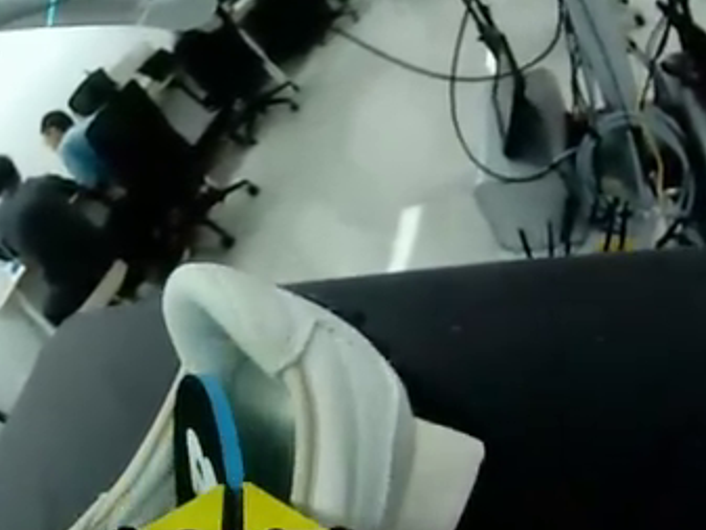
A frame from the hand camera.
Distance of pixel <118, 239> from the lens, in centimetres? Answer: 191.5 centimetres
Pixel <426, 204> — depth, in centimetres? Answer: 156.6 centimetres
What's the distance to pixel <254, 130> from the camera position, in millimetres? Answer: 3223 millimetres
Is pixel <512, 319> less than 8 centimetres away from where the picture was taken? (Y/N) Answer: N
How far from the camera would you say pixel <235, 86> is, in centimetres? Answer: 288.9 centimetres
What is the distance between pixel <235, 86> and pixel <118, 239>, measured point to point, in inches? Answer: 60.6 inches
